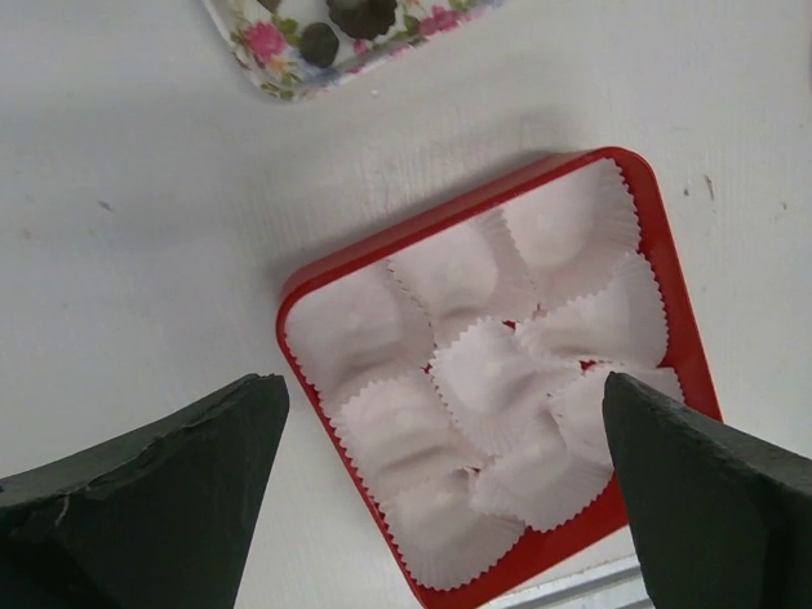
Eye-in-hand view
Taking the floral tray at pixel 265,29 as the starting point, is the red box at pixel 541,549 up or down in the frame? Answer: Down
Left or right: which way does the floral tray at pixel 265,29 travel to reach the red box at pixel 541,549 in this shot? Answer: Right
